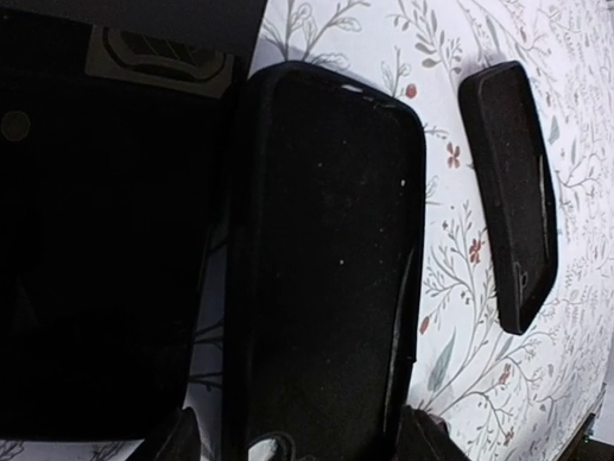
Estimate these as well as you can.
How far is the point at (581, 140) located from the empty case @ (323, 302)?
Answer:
344 millimeters
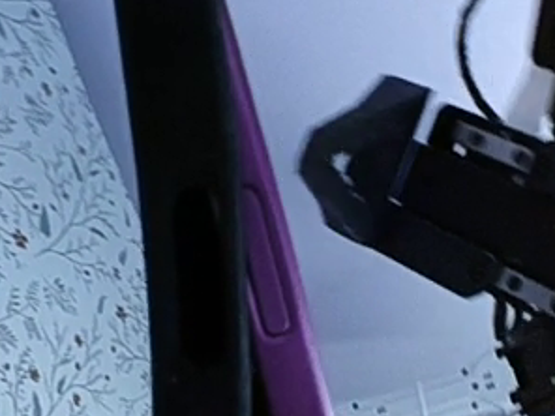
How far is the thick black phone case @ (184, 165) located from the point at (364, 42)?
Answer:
715 millimeters
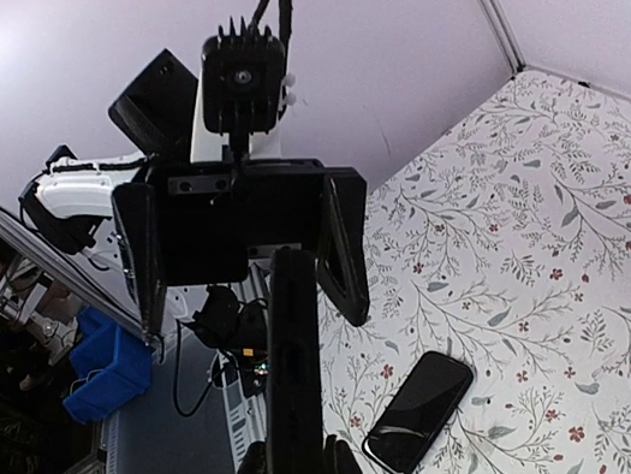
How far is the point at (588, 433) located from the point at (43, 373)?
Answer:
4088 millimeters
